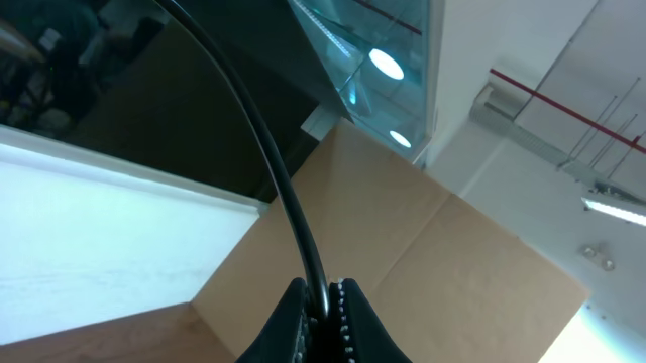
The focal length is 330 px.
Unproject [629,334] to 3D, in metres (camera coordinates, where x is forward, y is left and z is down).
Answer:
(2.644, -2.467, 1.239)

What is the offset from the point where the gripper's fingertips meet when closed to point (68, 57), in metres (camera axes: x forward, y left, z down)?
(0.357, 0.358, -0.207)

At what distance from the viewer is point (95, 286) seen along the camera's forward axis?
664 millimetres

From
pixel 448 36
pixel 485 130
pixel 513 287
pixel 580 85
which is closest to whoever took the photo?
pixel 513 287

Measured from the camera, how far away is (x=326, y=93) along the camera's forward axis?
1.056 meters

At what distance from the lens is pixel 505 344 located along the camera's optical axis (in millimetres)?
803

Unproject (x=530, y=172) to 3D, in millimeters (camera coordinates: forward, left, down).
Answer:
(3052, -1921, -84)

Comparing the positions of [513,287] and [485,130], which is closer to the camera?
[513,287]

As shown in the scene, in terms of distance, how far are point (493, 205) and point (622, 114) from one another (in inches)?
47.00

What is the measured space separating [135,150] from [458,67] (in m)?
1.812

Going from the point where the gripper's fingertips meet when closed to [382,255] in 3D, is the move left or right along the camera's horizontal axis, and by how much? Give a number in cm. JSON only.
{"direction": "right", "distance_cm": 16.0}

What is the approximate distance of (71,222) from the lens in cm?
53.1

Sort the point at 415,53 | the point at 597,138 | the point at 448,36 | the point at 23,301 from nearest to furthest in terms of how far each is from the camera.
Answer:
1. the point at 23,301
2. the point at 448,36
3. the point at 415,53
4. the point at 597,138

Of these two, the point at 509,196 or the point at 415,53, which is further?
the point at 509,196

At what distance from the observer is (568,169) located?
9.354ft

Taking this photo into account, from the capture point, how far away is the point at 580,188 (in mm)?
2921

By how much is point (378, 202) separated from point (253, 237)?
0.410 meters

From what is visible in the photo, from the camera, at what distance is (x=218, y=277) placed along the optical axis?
104.6cm

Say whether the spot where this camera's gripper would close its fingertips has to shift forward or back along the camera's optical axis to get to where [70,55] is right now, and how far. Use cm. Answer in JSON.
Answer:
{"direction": "forward", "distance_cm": 35.8}

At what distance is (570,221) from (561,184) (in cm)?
34.2

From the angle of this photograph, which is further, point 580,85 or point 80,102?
point 580,85

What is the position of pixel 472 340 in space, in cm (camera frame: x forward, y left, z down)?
(82.5, -37.4, 40.2)

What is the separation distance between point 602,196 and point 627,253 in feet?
1.681

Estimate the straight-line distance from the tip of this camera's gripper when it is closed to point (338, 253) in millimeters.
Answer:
882

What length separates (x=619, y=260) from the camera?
2758mm

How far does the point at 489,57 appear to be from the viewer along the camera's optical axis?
2.351 m

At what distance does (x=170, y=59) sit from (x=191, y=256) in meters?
0.528
